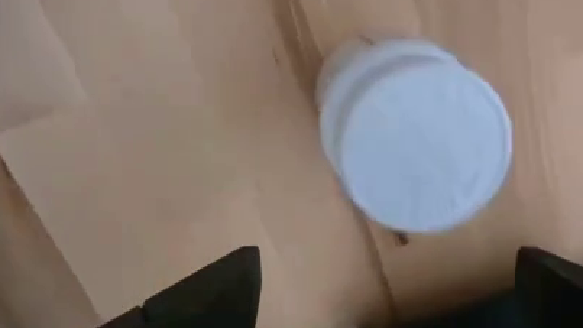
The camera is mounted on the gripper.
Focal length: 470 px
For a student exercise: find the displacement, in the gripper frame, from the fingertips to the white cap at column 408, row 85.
Your fingertips get to the white cap at column 408, row 85 if you move the hand 0.2 cm to the right, 4.1 cm up and 0.1 cm forward.
